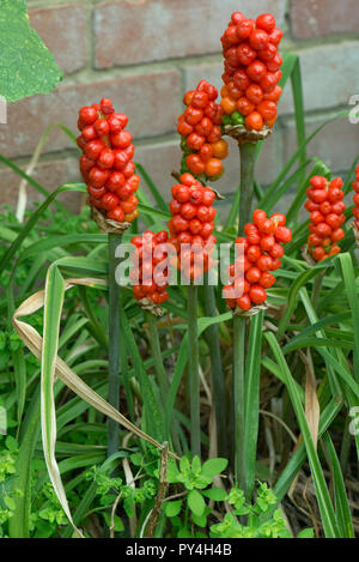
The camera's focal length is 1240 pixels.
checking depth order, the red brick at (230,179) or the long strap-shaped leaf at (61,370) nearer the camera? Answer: The long strap-shaped leaf
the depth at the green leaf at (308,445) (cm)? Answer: 92.5 cm
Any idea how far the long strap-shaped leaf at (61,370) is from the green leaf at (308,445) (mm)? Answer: 192 mm
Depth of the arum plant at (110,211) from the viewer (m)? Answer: 0.879 m
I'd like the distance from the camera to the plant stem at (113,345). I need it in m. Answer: 0.938 m
